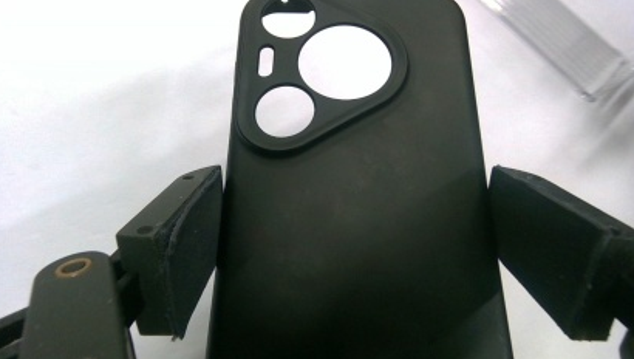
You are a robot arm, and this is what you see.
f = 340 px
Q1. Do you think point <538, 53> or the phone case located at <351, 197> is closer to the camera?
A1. The phone case located at <351, 197>.

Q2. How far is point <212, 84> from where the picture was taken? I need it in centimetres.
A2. 19.1 centimetres.

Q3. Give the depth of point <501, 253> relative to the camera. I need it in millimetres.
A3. 83 millimetres.

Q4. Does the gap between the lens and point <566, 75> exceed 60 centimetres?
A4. No.

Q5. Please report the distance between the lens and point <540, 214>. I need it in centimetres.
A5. 7.1 centimetres.

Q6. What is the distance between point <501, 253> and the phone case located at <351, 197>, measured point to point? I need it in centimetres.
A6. 4.0 centimetres.

